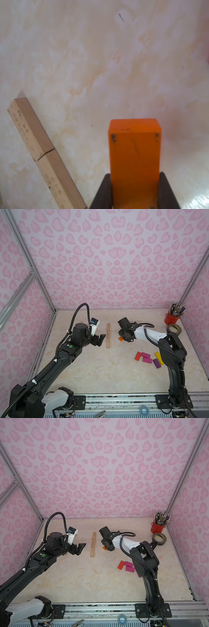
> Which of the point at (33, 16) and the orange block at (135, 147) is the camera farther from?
The point at (33, 16).
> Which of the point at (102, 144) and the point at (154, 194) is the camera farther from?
The point at (102, 144).
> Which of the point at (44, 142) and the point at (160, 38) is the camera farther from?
The point at (44, 142).
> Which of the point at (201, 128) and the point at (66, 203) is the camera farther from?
The point at (66, 203).
